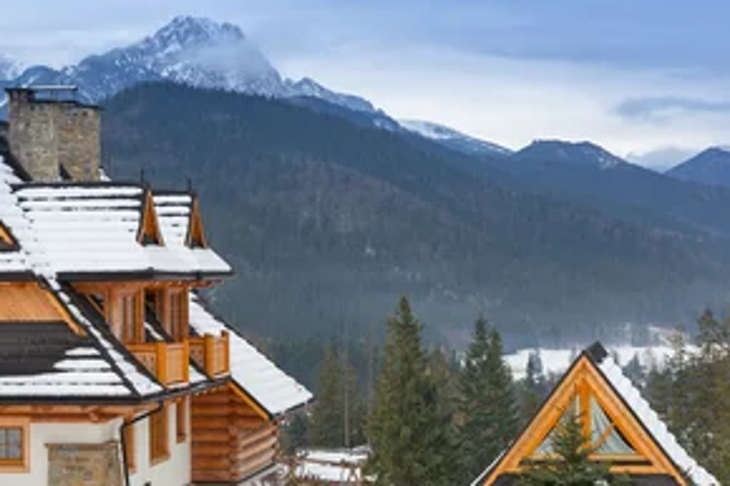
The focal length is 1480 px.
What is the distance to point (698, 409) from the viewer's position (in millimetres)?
72060

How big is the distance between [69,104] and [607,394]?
13467mm

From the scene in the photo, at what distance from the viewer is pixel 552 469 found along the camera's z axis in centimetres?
1461

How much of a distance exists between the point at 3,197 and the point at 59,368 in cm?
382

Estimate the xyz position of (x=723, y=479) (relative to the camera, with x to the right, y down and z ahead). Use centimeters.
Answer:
(329, 217, 1373)

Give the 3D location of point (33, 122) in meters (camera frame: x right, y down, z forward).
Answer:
(-6.64, -2.43, 29.56)

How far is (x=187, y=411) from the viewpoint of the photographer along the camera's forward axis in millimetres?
30193

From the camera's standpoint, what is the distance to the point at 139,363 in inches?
994

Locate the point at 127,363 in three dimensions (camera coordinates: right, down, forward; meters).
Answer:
(-4.04, 2.05, 24.99)

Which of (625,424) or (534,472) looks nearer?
(534,472)

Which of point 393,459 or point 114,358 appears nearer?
point 114,358

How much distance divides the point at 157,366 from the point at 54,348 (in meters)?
2.03

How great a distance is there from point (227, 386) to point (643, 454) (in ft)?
32.2

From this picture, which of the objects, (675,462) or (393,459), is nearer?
(675,462)

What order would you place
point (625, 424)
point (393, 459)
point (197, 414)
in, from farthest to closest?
1. point (393, 459)
2. point (197, 414)
3. point (625, 424)

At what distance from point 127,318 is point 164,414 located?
213cm

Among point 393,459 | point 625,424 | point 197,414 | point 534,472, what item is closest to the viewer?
point 534,472

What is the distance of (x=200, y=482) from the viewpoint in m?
30.4

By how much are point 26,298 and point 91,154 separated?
6.48 meters

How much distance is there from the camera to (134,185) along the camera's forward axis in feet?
87.5

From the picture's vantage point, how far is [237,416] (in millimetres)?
30599

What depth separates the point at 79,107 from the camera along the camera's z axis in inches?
1214

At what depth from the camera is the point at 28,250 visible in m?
25.5
